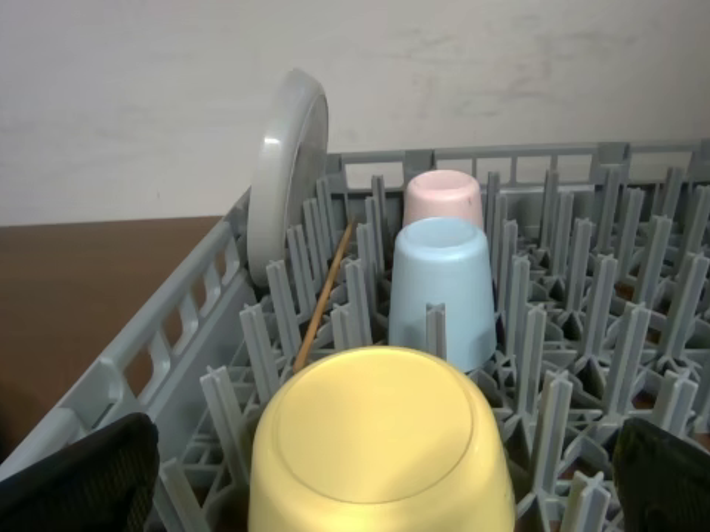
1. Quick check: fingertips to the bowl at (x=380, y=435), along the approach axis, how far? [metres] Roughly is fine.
0.07 m.
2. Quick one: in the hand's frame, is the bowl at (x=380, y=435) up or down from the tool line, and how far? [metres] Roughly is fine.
Down: 0.06 m.
